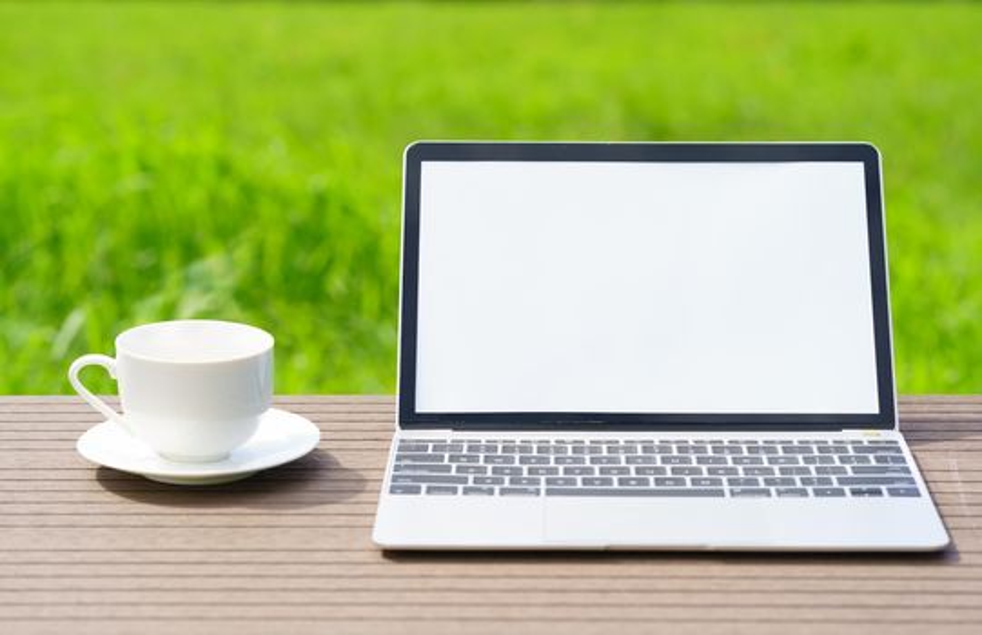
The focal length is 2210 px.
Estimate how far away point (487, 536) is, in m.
1.128
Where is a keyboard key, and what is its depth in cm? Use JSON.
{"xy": [641, 492], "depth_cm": 117.4}
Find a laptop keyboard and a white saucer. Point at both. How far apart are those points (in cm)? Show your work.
Laptop keyboard: at (650, 468), depth ≈ 120.2 cm
White saucer: at (236, 467), depth ≈ 120.4 cm
Gap across the image ≈ 22.5 cm
Depth gap = 120.4 - 120.2 = 0.2 cm
Total distance = sqrt(gap across the image^2 + depth gap^2) = sqrt(22.5^2 + 0.2^2) = 22.5 cm
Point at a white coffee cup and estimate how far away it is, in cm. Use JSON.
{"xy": [187, 385], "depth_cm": 118.0}
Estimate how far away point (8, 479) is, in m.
1.233
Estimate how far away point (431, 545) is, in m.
1.119
